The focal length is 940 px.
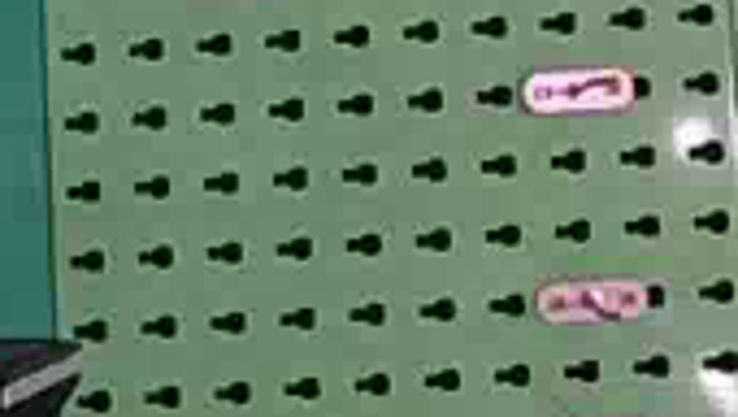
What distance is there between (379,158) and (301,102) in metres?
0.083

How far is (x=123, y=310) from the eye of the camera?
73.3cm

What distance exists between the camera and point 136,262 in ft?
2.395

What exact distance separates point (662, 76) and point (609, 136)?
0.197 feet

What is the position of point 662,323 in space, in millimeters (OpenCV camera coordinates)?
(218, 85, 684)

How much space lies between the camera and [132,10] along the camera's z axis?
72.2 centimetres

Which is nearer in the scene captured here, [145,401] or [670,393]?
[670,393]

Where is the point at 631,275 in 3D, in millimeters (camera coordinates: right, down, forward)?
(196, 50, 685)

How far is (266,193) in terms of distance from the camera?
2.346 feet

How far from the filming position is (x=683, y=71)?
0.672 metres

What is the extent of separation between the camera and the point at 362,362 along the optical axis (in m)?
0.713

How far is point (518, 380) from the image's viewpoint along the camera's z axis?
72.0cm

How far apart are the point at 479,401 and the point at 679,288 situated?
6.69 inches

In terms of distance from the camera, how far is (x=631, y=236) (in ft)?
2.235

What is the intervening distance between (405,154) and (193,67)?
17.3cm

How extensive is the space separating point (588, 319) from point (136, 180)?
352 mm

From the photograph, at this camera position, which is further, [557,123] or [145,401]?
[145,401]

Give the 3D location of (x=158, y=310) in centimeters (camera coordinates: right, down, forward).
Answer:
(-15.4, 7.4, 73.0)

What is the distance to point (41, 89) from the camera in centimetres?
73.2

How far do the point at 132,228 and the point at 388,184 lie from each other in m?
0.194
